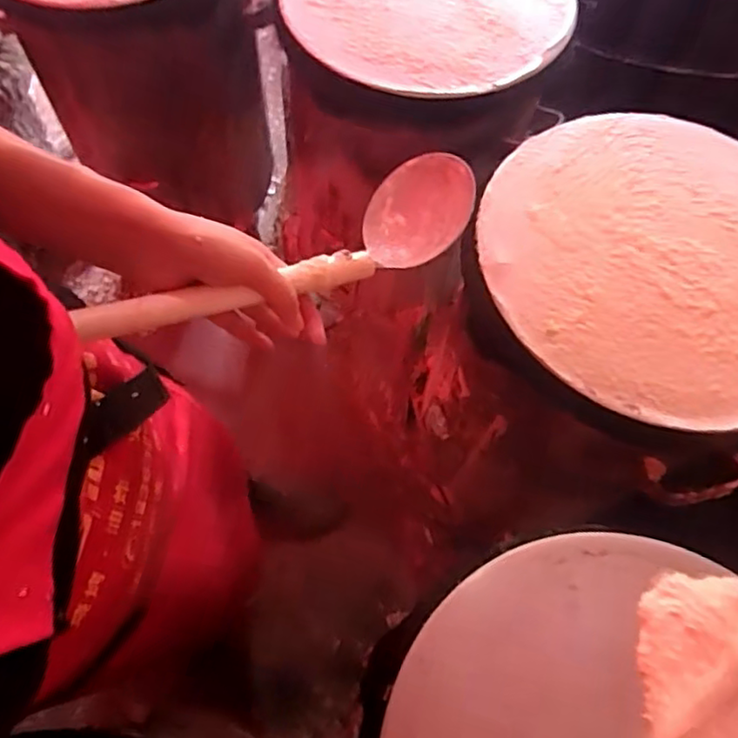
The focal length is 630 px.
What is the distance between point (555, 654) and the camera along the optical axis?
482mm

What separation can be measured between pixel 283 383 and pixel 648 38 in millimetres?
1077

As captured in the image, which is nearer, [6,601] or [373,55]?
[6,601]

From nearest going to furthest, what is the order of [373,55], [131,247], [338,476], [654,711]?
[131,247] < [654,711] < [373,55] < [338,476]

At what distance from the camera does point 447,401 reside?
0.896 m

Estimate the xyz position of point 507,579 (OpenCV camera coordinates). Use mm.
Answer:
(111, 169, 512)

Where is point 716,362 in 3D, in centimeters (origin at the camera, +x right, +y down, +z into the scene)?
(32.3, -0.6, 60.0)

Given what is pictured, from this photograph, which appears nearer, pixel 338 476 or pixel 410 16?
pixel 410 16

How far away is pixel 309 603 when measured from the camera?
4.281ft

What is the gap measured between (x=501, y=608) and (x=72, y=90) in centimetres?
95.0

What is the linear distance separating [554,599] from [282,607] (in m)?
0.919

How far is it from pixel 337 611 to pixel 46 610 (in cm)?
109.1

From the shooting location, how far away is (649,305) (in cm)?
61.5

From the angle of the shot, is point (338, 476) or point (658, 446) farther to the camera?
point (338, 476)

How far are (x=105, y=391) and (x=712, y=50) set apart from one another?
128.0 cm

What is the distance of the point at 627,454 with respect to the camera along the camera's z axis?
0.658 metres

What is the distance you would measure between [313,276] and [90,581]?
0.250m

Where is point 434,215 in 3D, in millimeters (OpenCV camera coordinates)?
(51, -121, 501)

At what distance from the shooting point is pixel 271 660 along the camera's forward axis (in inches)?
48.37

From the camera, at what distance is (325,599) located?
4.287 ft

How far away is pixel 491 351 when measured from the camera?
2.110 feet

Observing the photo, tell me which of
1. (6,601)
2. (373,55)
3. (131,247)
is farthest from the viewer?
(373,55)

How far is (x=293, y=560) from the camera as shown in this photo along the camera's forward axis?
136.2 centimetres
